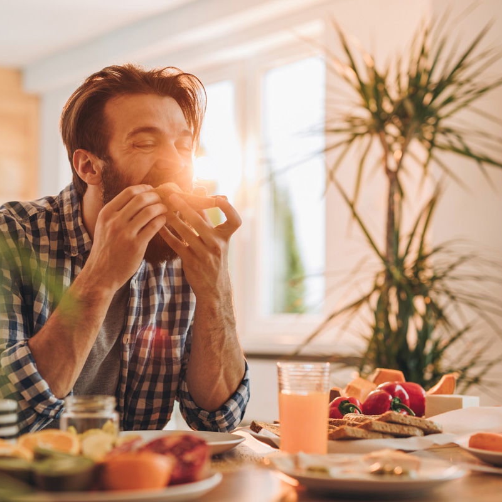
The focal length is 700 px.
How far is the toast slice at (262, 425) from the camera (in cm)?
104.4
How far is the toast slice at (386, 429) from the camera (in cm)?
93.6
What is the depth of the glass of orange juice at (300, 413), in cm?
86.5
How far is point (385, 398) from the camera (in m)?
1.180
